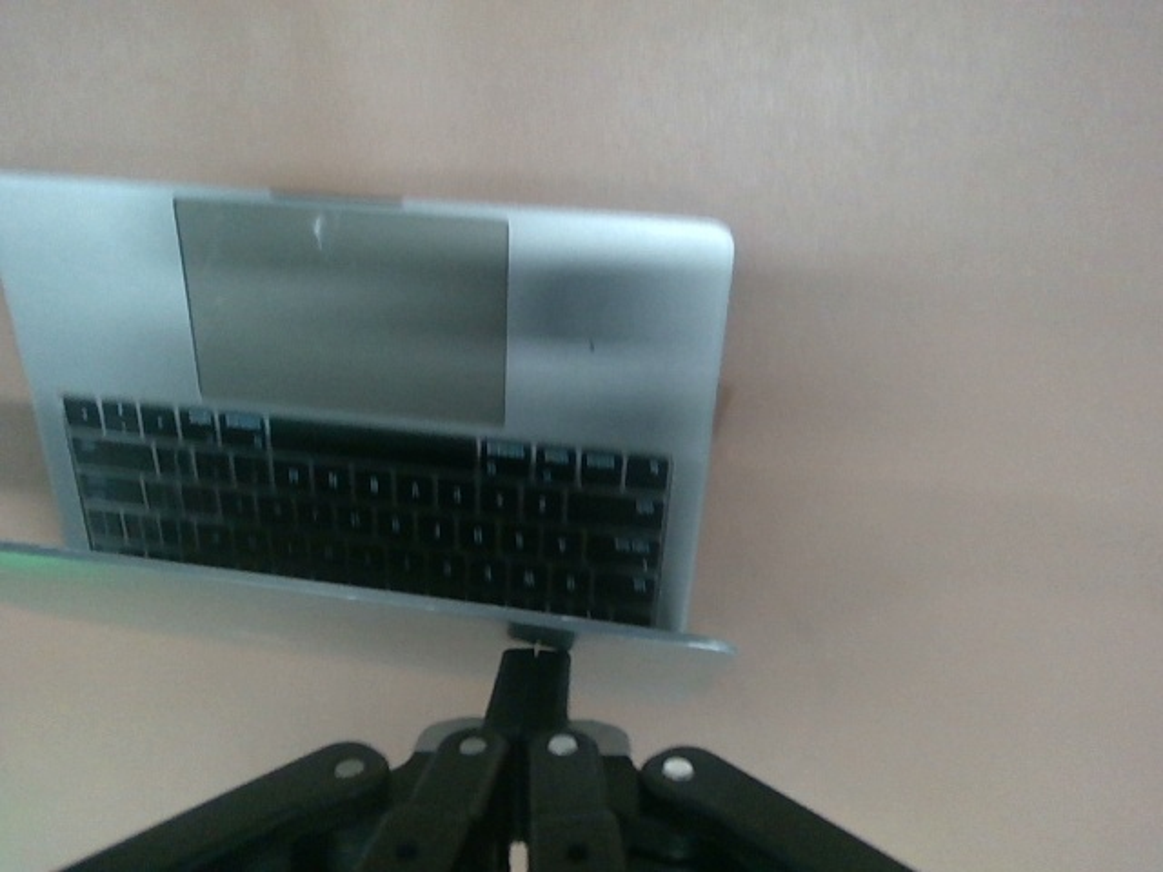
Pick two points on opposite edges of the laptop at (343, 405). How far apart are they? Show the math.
Real size: about 30.2 cm
Opposite edges: (30, 384), (712, 430)
Size in pixels = sqrt((712 - 30)^2 + (430 - 384)^2) = 684 px
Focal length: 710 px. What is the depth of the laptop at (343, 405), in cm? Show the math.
Distance = focal length * real size / size in pixels = 710 * 30.2 / 684 = 31.3 cm
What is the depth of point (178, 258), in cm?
28.2
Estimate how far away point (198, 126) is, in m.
0.27
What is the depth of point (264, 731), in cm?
36.3
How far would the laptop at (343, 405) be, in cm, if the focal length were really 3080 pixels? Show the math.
Distance = focal length * real size / size in pixels = 3080 * 30.2 / 684 = 136.0 cm
